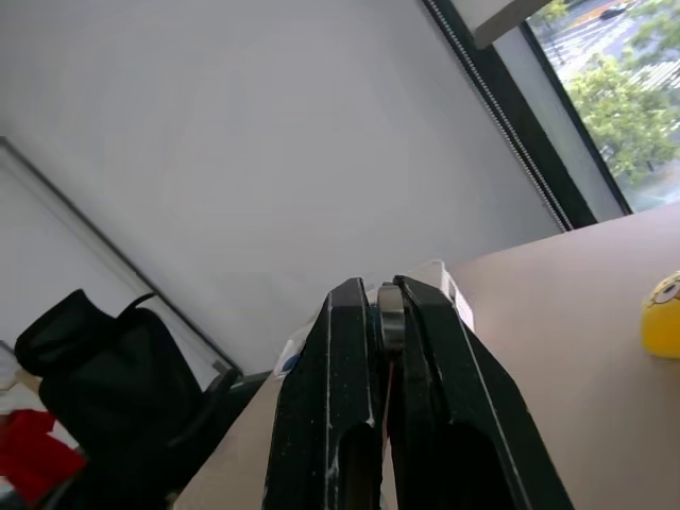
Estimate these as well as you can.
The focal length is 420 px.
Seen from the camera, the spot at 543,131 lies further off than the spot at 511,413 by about 69.4 centimeters.
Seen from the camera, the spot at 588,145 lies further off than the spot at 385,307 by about 82.6 centimeters.
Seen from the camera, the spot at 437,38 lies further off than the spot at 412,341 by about 69.0 centimeters.
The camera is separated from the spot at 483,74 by 73.1 centimeters.
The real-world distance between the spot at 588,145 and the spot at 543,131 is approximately 23.0 centimeters.
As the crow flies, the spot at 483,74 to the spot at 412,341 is 77.8 centimeters.
